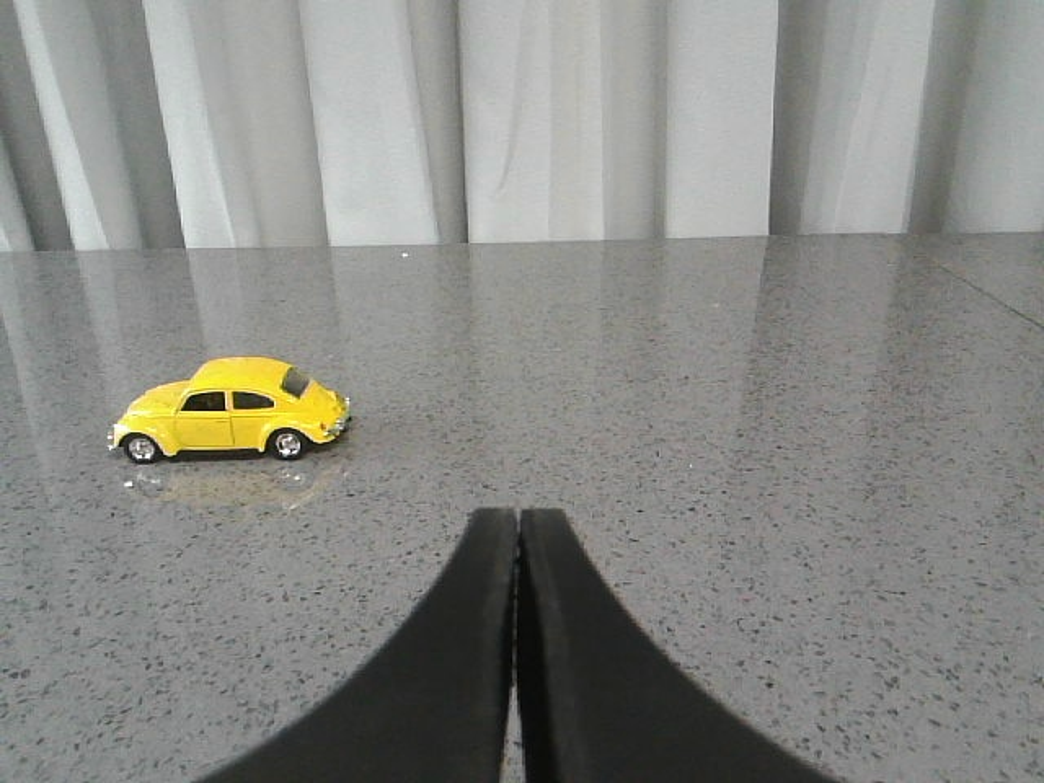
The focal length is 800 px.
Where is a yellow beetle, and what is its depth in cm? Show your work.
Location: (255, 403)
Edges: (125, 411), (347, 406)
Apparent span = √((347 - 125)² + (411 - 406)²) = 222 px
Real span ≈ 10.5 cm
Depth = focal length · real span / apparent span = 800 · 10.5 / 222 = 37.8 cm
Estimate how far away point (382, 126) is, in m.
0.72
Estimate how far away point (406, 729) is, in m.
0.06
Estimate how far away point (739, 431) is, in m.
0.41
